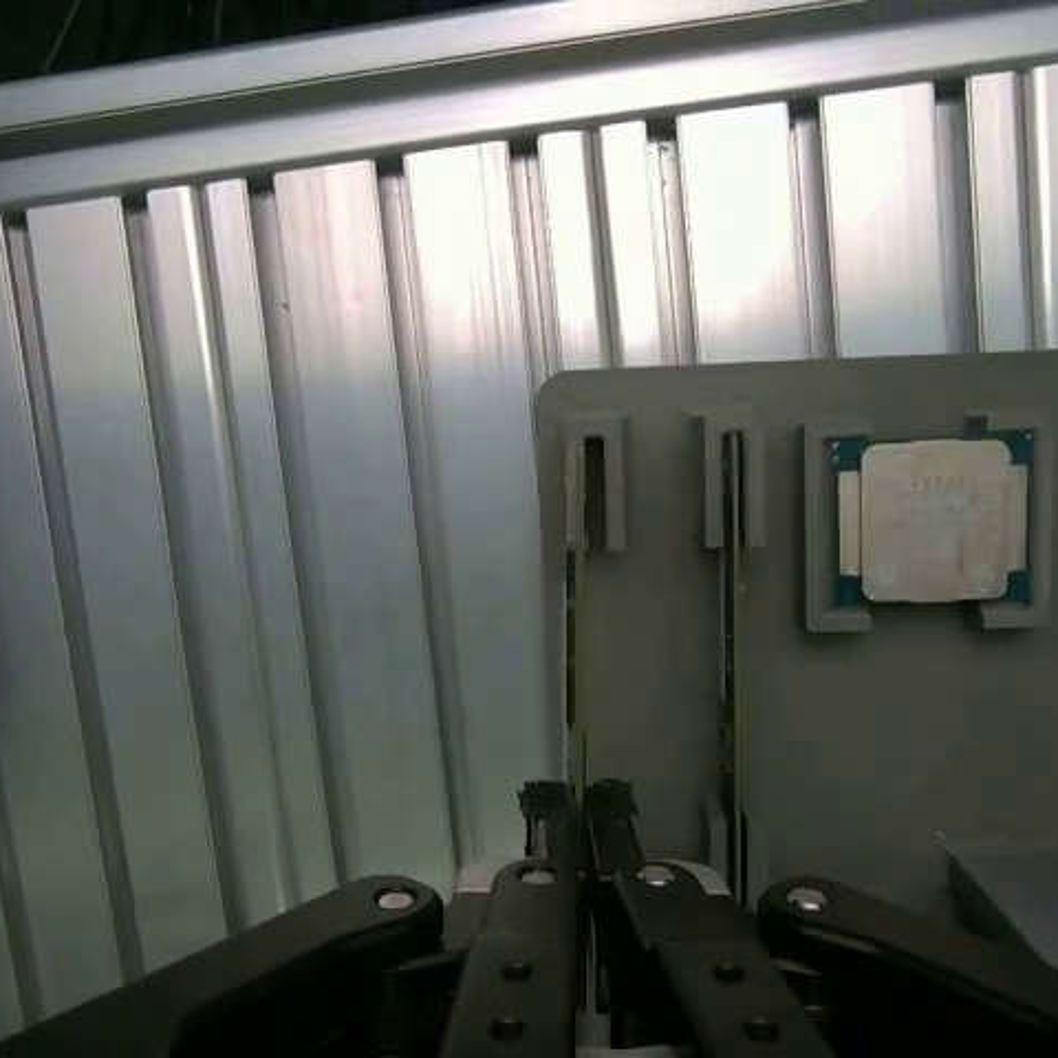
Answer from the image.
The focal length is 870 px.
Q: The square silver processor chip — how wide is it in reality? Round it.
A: 4 centimetres
